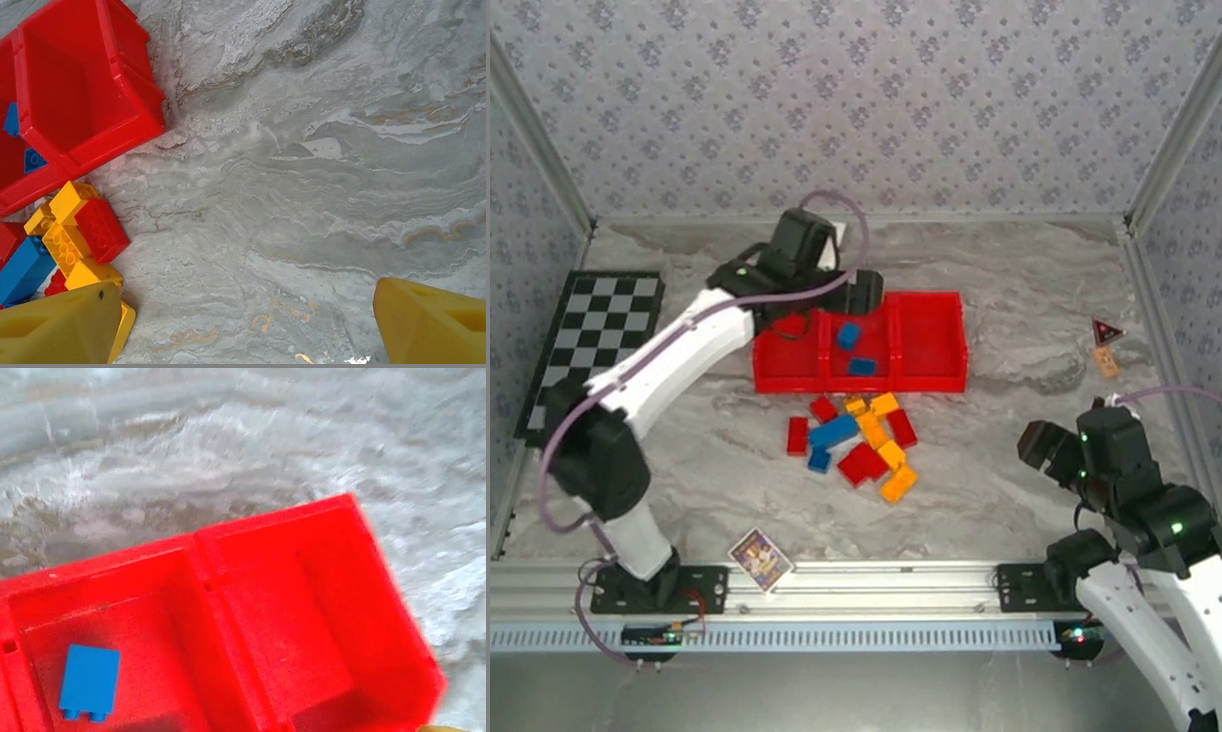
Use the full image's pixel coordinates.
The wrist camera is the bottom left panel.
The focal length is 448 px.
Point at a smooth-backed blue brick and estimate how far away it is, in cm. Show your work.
Position in the image: (90, 682)
Edge pixels: (85, 713), (95, 647)
Apparent size = sqrt((95 - 85)^2 + (713 - 647)^2) = 67 px
Real size: about 3.9 cm
Depth = focal length * real size / apparent size = 448 * 3.9 / 67 = 26.1 cm
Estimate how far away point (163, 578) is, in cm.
30.0
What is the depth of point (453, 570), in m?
0.410
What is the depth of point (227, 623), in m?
0.253
